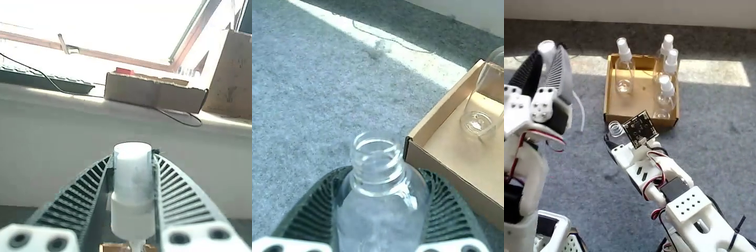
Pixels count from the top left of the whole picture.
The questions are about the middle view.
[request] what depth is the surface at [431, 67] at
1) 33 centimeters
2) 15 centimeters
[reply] 1
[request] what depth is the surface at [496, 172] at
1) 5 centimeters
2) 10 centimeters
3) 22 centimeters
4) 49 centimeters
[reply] 3
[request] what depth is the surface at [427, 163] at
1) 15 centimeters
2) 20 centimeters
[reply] 2
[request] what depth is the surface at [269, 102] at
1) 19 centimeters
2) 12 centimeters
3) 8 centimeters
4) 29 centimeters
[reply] 4
